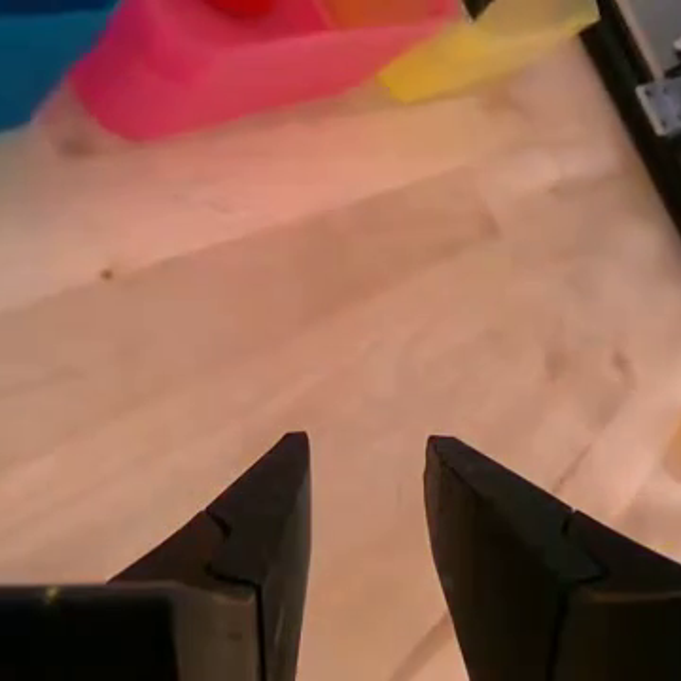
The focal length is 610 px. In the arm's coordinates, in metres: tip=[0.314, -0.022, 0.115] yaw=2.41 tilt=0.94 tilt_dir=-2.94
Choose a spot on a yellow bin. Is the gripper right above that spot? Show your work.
Yellow bin: pixel (488, 44)
Spot straight below the gripper: (104, 507)
Gap right in the image ~ 0.171 m
Gap up in the image ~ 0.263 m
Image right, in the arm's axes = (cos(yaw), sin(yaw)) = (cos(2.41), sin(2.41)) = (-0.744, 0.668)
Image up, in the arm's axes = (-sin(yaw), cos(yaw)) = (-0.668, -0.744)
Move = gap right * image right + gap up * image up = 0.171 * (-0.744, 0.668) + 0.263 * (-0.668, -0.744) = (-0.303, -0.081) m
Target = tip + move = (0.314, -0.022) + (-0.303, -0.081) = (0.011, -0.103) m
Distance to move = sqrt((-0.303)**2 + (-0.081)**2) = 0.314 m
Lined up (within 0.02 m)? 0.314 >= 0.02, so no
